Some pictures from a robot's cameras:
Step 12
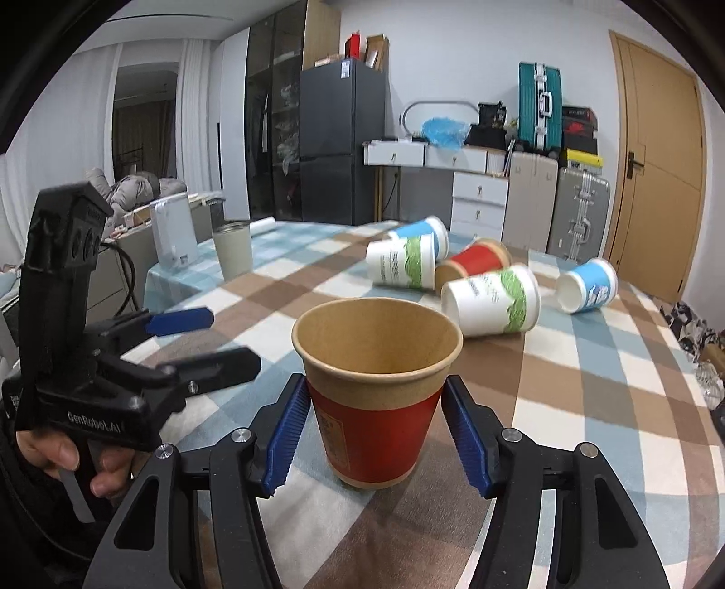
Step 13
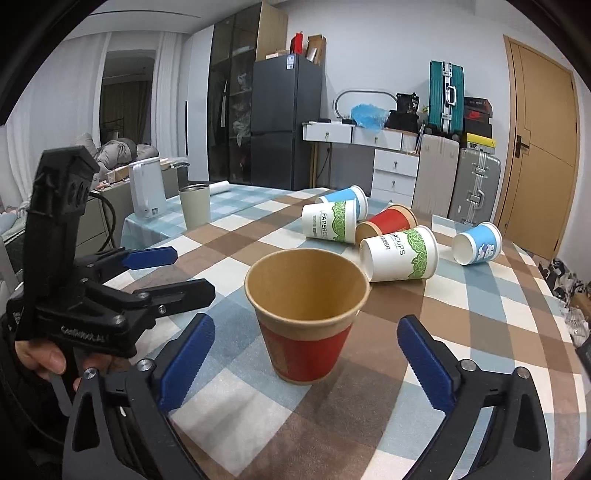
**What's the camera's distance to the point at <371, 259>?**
25 cm

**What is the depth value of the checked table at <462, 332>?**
19 cm

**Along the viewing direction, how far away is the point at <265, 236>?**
38 cm

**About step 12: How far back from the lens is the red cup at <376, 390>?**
9 cm

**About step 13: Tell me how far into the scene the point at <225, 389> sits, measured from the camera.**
14 cm

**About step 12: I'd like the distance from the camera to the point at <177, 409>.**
9 cm

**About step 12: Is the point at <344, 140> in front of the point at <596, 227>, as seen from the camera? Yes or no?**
No

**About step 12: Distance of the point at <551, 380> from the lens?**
21 cm

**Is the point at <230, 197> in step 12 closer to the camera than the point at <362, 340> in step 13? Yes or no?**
No

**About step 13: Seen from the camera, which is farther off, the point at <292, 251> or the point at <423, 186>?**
The point at <423, 186>

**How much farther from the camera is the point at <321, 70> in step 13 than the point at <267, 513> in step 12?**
163 cm

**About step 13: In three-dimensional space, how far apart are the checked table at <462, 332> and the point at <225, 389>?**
24 cm

